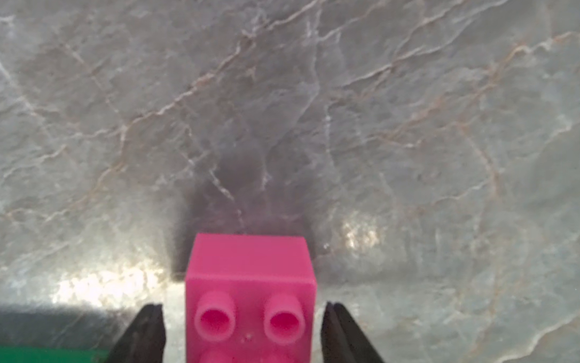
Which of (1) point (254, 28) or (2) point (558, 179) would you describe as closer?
(1) point (254, 28)

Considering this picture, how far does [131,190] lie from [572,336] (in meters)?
0.14

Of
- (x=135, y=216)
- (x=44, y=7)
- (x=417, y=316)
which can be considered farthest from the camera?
(x=417, y=316)

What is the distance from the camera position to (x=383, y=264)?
0.11m

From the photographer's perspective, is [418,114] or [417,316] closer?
[418,114]

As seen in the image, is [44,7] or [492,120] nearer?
[44,7]

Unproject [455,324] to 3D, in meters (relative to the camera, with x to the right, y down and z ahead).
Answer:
(0.048, 0.039, 0.124)

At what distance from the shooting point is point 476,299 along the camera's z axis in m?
0.12

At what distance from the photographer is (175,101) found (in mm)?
89

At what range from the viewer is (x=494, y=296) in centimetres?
12.2

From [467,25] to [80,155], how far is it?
10.5cm

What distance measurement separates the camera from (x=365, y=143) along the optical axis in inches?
3.93

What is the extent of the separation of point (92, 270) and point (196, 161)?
45 millimetres

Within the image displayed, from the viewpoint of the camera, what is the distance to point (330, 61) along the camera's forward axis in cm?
9.1

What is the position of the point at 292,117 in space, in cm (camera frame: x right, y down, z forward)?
(0.0, -1.6, 9.5)

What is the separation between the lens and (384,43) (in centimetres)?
9.1

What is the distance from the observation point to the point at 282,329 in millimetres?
92

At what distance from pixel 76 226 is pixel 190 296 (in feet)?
0.13

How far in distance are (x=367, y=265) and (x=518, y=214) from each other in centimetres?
4.4

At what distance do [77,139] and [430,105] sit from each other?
3.71 inches

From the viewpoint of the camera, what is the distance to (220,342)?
3.66 inches

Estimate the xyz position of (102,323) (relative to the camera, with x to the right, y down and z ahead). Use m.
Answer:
(-0.058, 0.040, 0.111)

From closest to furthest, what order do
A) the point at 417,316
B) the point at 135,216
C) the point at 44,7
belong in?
the point at 44,7 < the point at 135,216 < the point at 417,316
